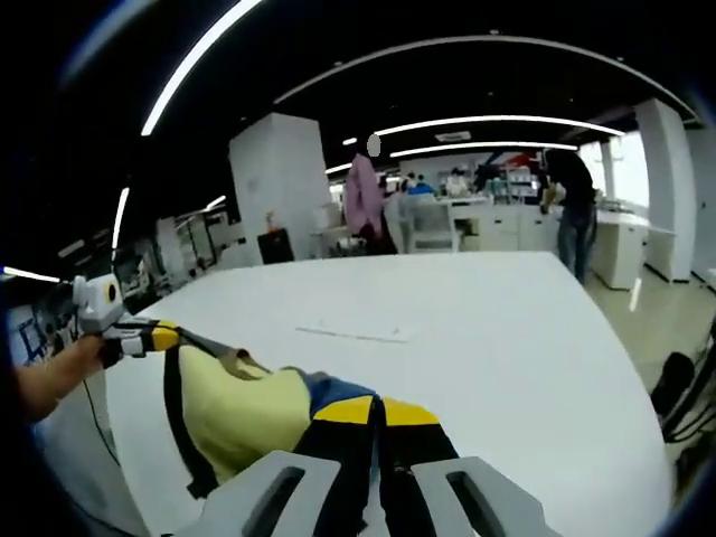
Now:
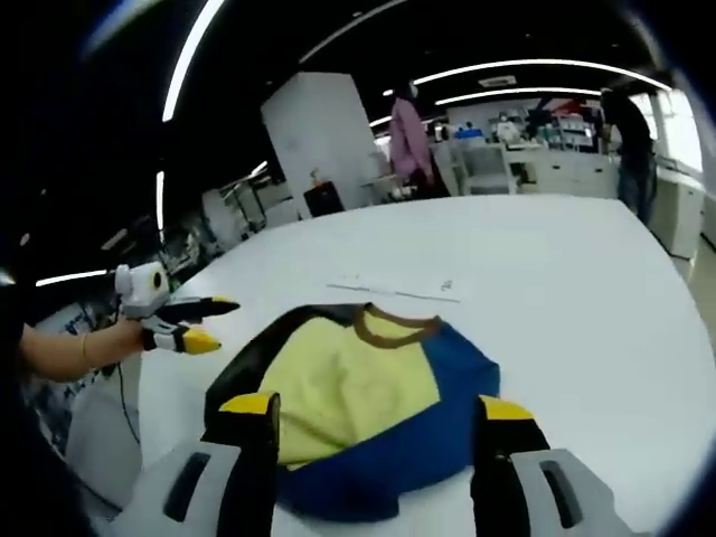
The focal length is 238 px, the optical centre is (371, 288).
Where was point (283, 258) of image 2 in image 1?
[245, 301]
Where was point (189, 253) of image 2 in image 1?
[139, 280]
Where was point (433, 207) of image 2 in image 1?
[384, 263]
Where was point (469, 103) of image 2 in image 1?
[423, 156]
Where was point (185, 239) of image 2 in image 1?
[136, 265]
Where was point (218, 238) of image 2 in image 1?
[168, 270]
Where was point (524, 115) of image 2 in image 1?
[474, 169]
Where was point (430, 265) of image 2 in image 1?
[381, 315]
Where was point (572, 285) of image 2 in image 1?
[496, 326]
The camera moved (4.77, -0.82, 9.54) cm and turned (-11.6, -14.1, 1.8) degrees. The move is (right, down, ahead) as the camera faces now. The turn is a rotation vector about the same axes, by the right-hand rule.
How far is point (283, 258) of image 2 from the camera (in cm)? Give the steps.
Same point in image 1: (245, 301)
Lens distortion: too large to triangulate
Depth: about 80.6 cm
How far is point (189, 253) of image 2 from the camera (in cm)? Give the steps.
Same point in image 1: (139, 280)
Lens distortion: too large to triangulate
Depth: about 399.4 cm
